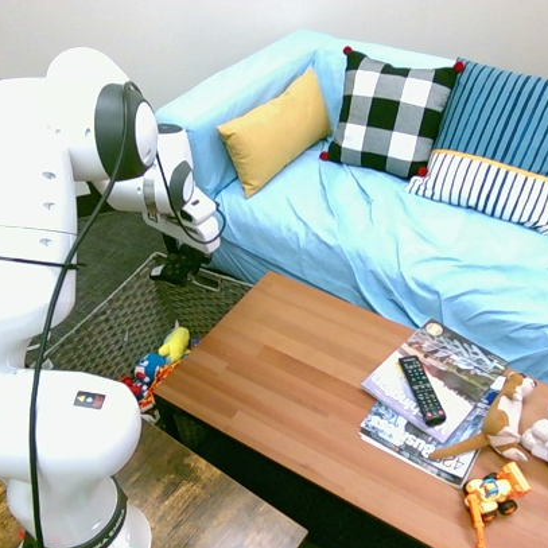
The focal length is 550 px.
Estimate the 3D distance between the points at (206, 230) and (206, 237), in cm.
1.4
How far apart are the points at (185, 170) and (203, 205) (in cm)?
12.6
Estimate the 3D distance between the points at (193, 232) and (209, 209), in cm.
6.6
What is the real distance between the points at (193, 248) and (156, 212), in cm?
18.9
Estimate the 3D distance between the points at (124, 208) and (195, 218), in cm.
15.0
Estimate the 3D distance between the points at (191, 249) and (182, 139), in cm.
25.9
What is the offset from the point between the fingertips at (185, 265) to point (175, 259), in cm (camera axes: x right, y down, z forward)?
-2.2, -1.6, -0.1
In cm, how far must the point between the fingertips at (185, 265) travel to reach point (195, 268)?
3.7
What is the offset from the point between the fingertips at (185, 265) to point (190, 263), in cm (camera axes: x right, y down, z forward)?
2.1, -0.2, -4.1
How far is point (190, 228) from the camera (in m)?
1.168
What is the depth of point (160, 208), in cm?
102.0
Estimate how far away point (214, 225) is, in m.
1.159
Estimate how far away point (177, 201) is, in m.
1.009
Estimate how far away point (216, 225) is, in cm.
116.2
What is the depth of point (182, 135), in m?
1.040
